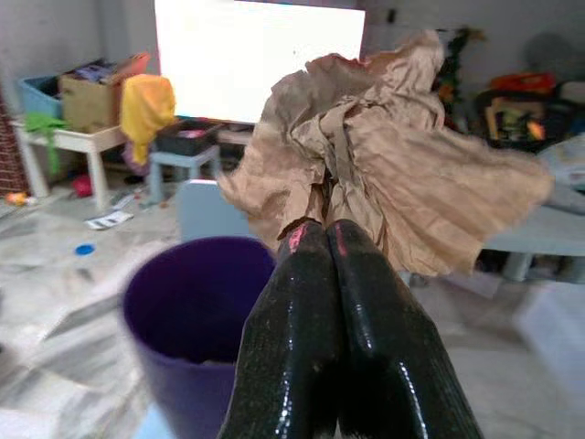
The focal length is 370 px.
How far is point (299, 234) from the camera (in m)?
0.087
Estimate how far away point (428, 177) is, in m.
0.120
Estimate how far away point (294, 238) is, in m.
0.083
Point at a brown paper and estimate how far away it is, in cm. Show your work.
Location: (352, 144)
Opposite edges: (296, 73), (454, 268)
Span in the image = sqrt((454 - 296)^2 + (268 - 73)^2) = 251 px
Physical span ≈ 10.0 cm
Depth = focal length * physical span / span in the image = 370 * 10.0 / 251 = 14.7 cm
